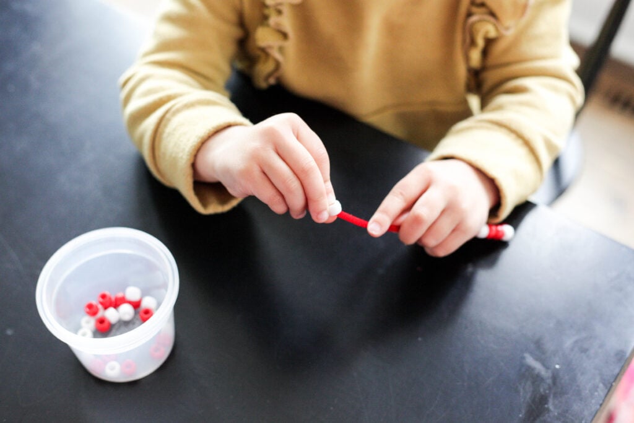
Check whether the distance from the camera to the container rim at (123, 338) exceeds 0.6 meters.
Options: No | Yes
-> No
